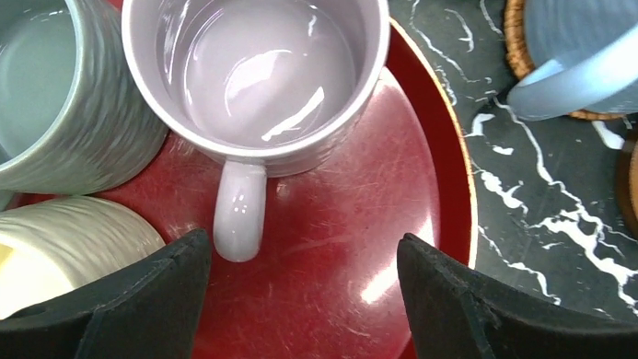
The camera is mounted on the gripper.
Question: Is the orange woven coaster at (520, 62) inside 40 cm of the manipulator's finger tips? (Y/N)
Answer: Y

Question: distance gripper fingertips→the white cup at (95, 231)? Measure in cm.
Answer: 9.2 cm

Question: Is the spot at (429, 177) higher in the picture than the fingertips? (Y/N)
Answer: Y

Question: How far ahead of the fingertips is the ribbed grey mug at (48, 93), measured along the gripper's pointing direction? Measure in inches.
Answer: 3.2 in

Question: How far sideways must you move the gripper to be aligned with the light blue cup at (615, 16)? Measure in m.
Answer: right: 0.130 m

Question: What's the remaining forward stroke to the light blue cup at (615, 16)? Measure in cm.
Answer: 7.8 cm

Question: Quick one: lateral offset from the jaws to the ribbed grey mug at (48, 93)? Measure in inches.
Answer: left: 5.1 in

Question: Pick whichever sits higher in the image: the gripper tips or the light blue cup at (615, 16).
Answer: the light blue cup at (615, 16)

